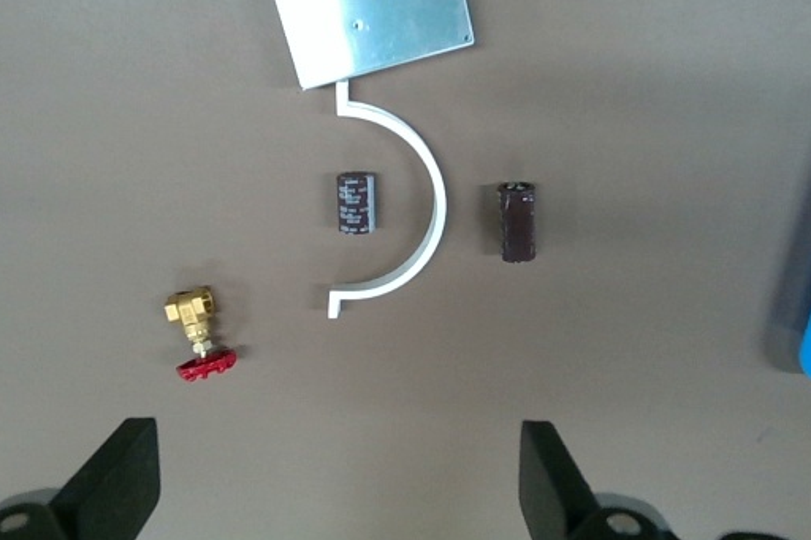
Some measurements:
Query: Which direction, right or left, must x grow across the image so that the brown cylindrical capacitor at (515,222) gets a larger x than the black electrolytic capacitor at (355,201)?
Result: right
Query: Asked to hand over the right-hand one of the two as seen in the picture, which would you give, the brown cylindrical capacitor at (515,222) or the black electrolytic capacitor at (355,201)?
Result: the brown cylindrical capacitor
